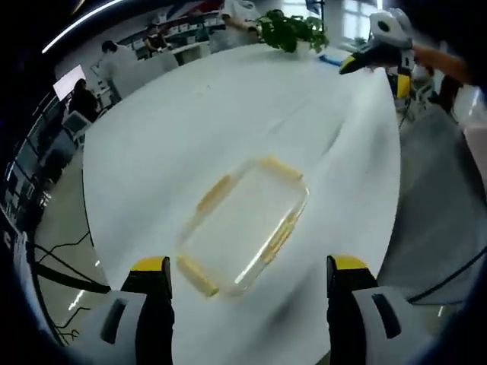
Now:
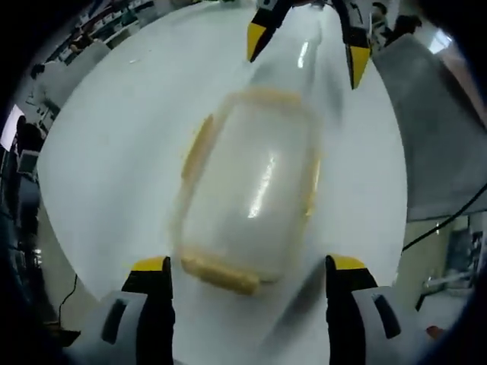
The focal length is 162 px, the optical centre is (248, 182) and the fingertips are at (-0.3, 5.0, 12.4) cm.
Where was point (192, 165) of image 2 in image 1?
[205, 204]
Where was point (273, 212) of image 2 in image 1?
[248, 253]
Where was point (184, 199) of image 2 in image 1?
[192, 225]
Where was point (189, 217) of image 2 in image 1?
[192, 236]
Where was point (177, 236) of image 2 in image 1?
[180, 244]
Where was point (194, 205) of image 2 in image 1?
[197, 231]
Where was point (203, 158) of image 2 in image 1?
[216, 202]
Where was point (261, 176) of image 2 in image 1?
[250, 229]
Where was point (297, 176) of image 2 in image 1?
[273, 235]
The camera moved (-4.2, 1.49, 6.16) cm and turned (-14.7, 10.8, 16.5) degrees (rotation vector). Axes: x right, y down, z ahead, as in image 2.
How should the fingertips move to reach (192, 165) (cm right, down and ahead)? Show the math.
In image 1: (205, 204)
Lens distortion: too large to triangulate
Estimated depth ≈ 15.0 cm
Right of the camera ≈ -5.5 cm
Down from the camera ≈ -1.7 cm
Offset = (right, down, depth) - fingertips = (-5.5, -1.7, 15.0) - (-0.3, 5.0, 12.4) = (-5.2, -6.7, 2.6) cm
Between the fingers? no
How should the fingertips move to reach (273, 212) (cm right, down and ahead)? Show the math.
In image 1: (248, 253)
Lens distortion: small
Without the rotation = (248, 253) rotated by (14.7, -10.8, -16.5) degrees = (232, 210)
Disparity in x = 232 - 273 = -41 px
Pixels from centre = 232 - 248 = -16 px
Depth = (focal length · move right - pixels from centre · move ahead) / disparity = (162 · (-4.2) - (-16) · 6.16) / (-41) = (-680.4 - (-98.56)) / (-41) = -581.84 / (-41) = 14.2 cm
Right of the camera = (x - centre x) · depth / focal length = (273 - 248) · 14.2 / 162 = 2.2 cm
Down from the camera = (y - centre y) · depth / focal length = (212 - 182) · 14.2 / 162 = 2.6 cm
Offset = (right, down, depth) - fingertips = (2.2, 2.6, 14.2) - (-0.3, 5.0, 12.4) = (2.5, -2.4, 1.8) cm
Between the fingers? no
